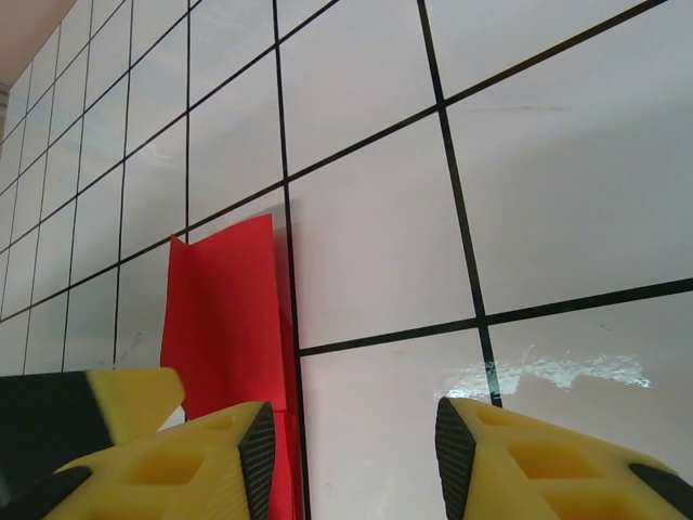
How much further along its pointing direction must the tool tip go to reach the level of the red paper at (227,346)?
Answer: 12.6 centimetres
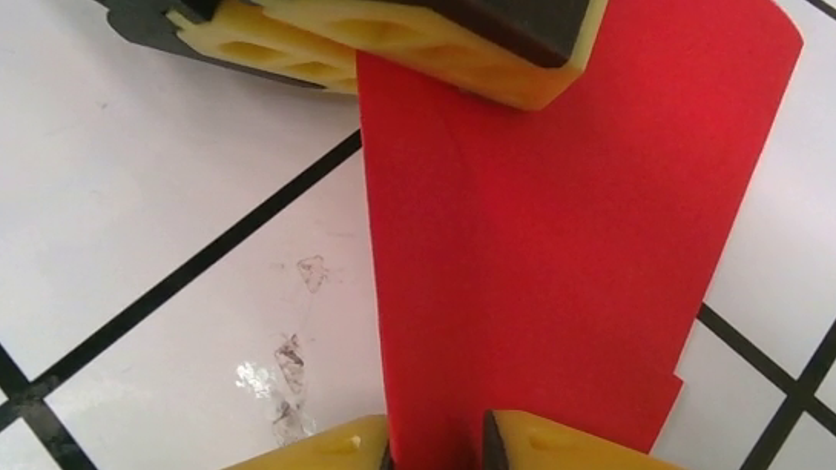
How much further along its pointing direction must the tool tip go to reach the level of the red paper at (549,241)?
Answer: 3.6 centimetres
